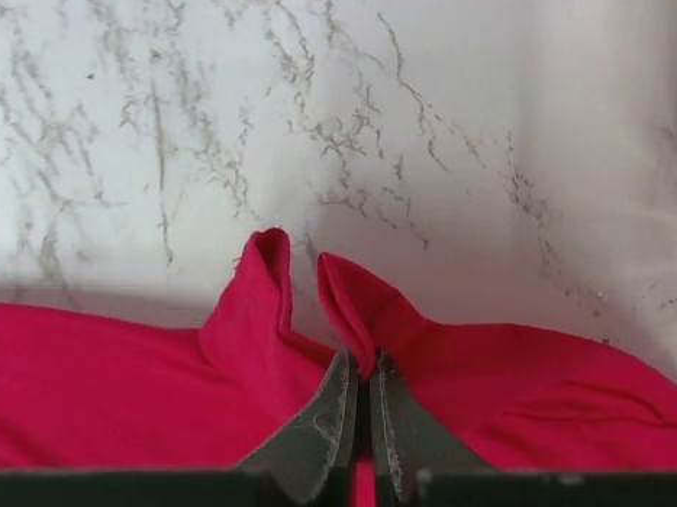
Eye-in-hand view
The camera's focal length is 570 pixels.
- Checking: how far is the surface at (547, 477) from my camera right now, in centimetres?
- 3.3 cm.
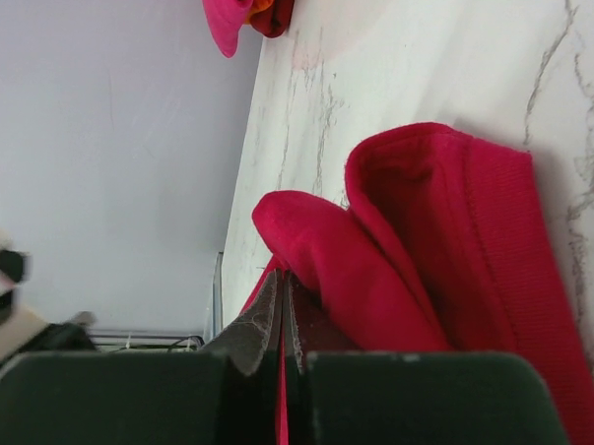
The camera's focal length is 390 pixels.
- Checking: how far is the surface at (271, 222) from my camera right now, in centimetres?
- 12.9 cm.
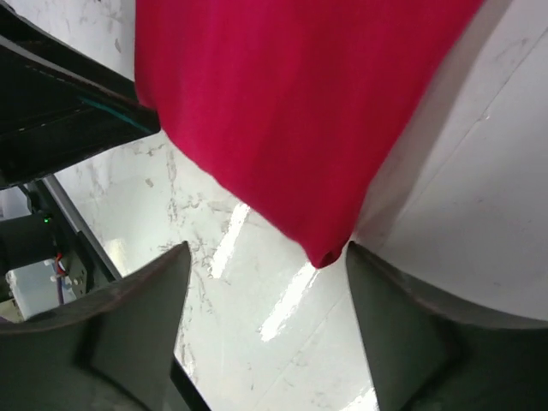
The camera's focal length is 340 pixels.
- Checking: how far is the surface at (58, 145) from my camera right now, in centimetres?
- 16.9 cm.
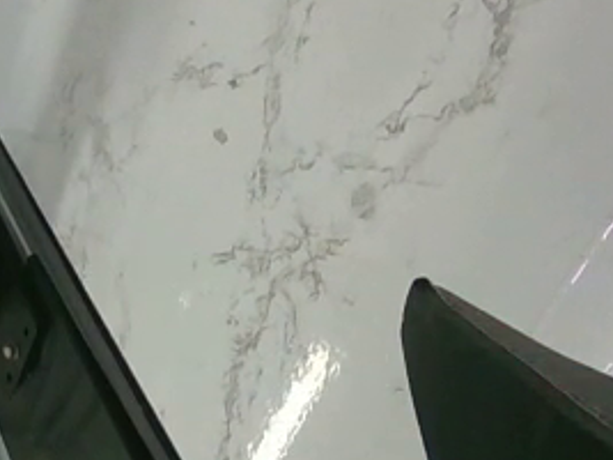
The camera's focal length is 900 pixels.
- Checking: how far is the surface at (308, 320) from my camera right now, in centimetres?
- 35.9 cm.
